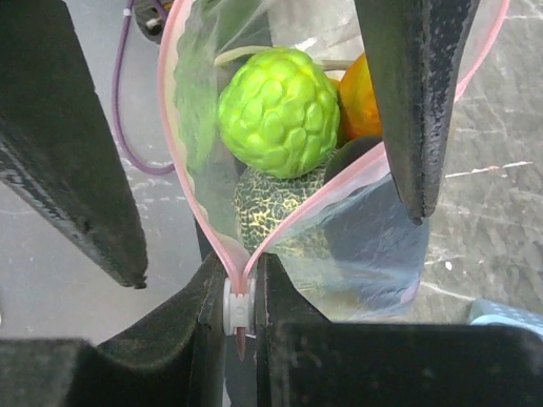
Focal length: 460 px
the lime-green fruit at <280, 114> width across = 6.9 centimeters
